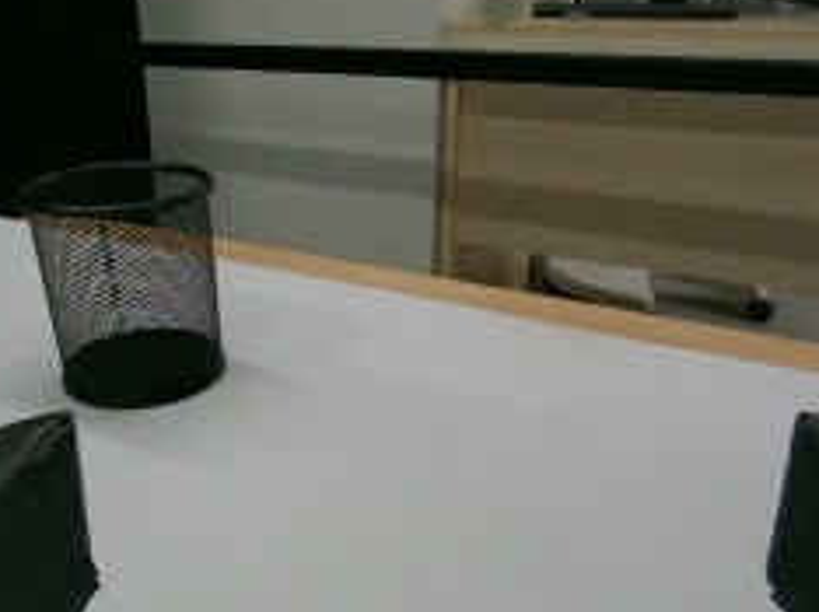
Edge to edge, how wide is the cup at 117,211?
7.5 cm

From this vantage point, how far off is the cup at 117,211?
31.7 cm

